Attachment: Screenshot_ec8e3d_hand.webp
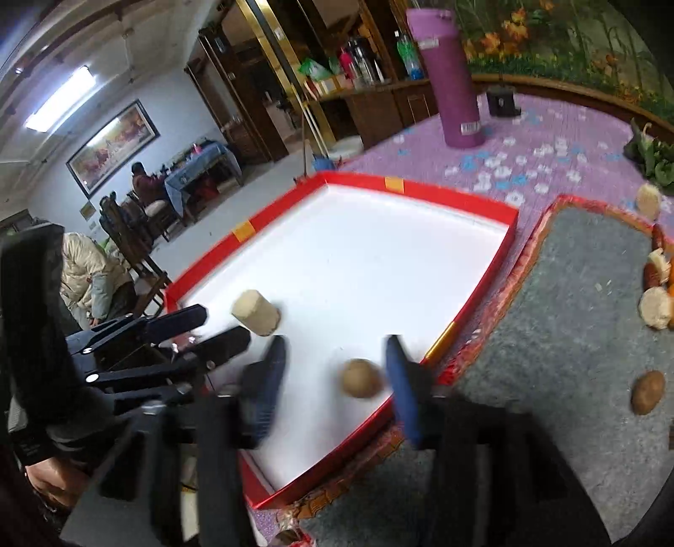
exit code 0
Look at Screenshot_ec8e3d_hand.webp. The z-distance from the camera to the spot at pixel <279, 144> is 3.45 metres.
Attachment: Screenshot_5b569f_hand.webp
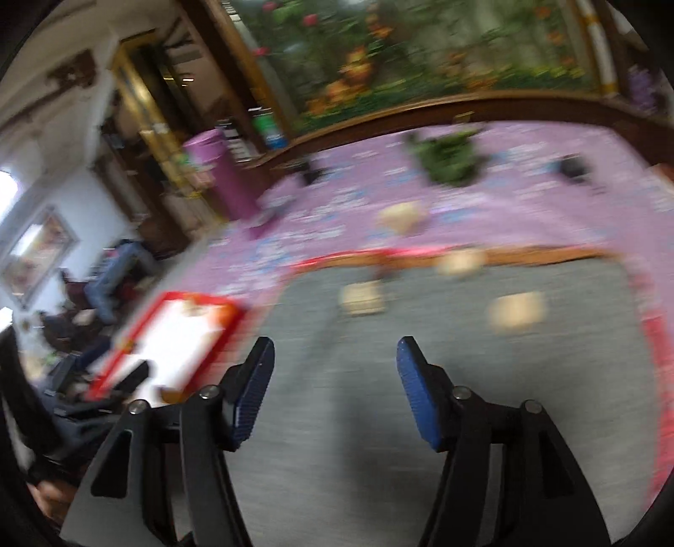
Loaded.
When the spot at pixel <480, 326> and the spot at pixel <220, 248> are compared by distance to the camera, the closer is the spot at pixel <480, 326>.
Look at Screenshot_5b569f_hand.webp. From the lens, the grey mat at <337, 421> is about 0.16 metres away.
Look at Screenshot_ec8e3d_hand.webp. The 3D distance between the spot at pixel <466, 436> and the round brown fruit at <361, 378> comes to 0.07 metres.
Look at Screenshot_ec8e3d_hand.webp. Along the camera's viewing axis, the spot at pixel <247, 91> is 2.82 metres out.
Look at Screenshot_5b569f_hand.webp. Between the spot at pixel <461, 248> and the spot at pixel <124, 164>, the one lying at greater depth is the spot at pixel <124, 164>.
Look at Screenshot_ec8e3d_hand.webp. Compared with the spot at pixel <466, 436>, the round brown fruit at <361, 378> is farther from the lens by 0.07 metres.
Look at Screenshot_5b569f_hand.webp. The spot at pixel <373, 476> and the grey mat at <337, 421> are 0.05 metres apart.
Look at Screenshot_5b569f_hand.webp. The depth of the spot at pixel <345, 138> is 1.29 metres.
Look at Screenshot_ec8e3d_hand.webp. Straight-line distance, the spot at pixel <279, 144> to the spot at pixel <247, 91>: 1.00 metres.
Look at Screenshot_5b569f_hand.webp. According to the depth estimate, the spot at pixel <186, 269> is 2.88 metres from the camera.
